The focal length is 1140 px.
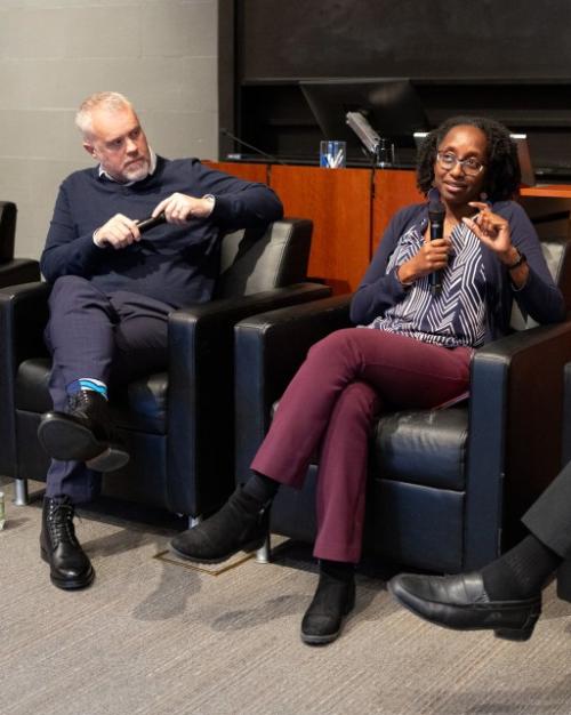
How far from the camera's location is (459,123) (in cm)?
294

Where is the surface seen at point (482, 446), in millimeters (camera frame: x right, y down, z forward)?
(440, 198, 2557)

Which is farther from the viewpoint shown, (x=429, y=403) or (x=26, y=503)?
(x=26, y=503)

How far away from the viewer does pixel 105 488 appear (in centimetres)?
317

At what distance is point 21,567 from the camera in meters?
2.91

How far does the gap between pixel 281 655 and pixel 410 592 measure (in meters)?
0.35

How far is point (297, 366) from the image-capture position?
2.97 m

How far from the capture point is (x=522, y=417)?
2619mm

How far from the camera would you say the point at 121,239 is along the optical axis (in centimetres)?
314

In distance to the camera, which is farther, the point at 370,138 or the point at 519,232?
the point at 370,138

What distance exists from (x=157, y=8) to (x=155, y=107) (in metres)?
0.46

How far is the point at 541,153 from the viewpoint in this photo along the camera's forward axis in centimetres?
515

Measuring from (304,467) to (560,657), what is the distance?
68 centimetres

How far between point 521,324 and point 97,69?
11.1 feet

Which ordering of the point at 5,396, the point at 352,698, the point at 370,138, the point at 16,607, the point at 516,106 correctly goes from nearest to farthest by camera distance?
the point at 352,698 < the point at 16,607 < the point at 5,396 < the point at 370,138 < the point at 516,106

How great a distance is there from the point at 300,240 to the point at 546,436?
100cm

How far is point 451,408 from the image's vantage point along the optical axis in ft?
9.02

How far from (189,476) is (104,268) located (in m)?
0.71

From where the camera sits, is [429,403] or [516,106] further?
[516,106]

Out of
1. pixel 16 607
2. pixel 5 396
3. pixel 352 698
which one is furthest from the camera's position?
pixel 5 396

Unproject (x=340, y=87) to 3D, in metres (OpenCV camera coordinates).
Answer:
(0.21, -1.02, 4.32)

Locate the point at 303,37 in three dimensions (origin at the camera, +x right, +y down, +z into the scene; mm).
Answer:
(85, -1546, 5523)

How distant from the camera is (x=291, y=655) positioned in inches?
96.0
